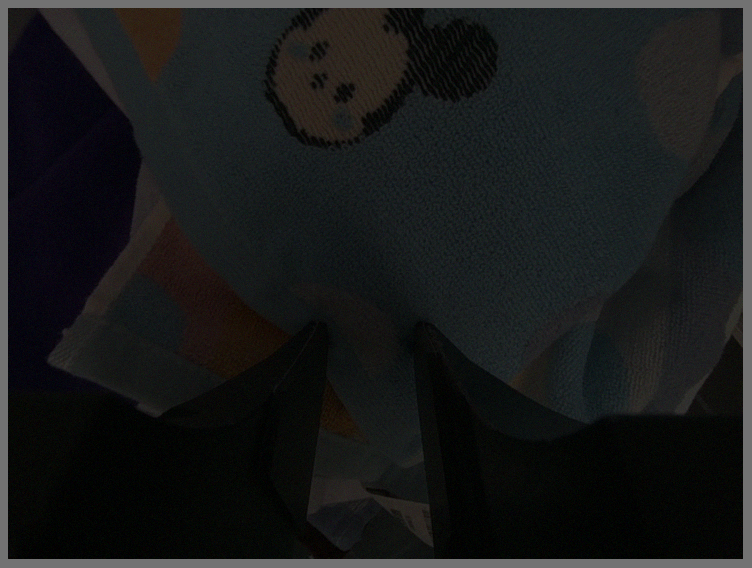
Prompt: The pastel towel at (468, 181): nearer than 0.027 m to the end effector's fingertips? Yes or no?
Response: no

